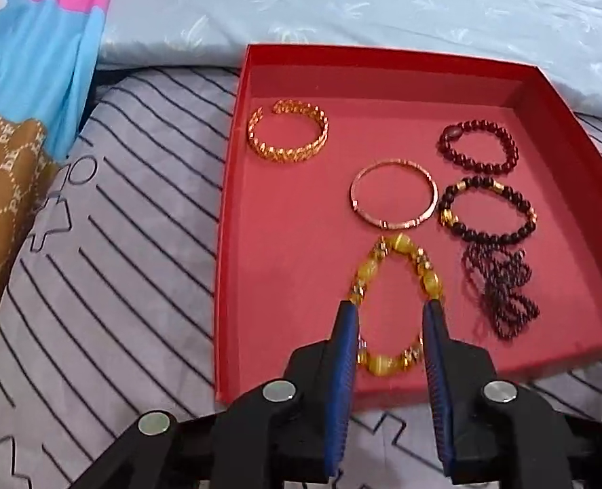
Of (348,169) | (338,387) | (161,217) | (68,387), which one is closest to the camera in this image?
(338,387)

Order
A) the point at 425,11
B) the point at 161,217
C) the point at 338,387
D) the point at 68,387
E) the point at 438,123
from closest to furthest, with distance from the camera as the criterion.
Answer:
the point at 338,387 < the point at 68,387 < the point at 161,217 < the point at 438,123 < the point at 425,11

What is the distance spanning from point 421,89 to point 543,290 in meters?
0.184

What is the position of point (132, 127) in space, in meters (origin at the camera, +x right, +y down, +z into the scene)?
(-0.132, -0.084, 0.292)

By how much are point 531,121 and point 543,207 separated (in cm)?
9.0

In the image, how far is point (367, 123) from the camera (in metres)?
0.298

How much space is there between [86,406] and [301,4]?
1.152 ft

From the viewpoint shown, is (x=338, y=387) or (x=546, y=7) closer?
(x=338, y=387)

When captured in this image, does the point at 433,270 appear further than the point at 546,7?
No

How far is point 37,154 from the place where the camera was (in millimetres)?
263

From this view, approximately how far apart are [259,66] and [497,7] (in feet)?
0.973

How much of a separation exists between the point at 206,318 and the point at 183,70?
0.227m

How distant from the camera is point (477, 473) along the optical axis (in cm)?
6.4

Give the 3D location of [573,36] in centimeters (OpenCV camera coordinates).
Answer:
(30.7, -24.1, 36.3)

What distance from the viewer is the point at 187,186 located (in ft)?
0.859

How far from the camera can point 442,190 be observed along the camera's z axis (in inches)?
10.42

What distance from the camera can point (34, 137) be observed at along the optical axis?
25.6cm

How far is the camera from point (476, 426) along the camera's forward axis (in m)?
0.070

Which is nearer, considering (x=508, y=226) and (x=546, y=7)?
(x=508, y=226)

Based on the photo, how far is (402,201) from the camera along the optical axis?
25.9 cm

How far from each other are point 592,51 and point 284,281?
424 millimetres

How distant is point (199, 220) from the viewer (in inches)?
9.74

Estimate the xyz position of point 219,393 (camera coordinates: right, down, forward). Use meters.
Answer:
(-0.031, 0.054, 0.143)
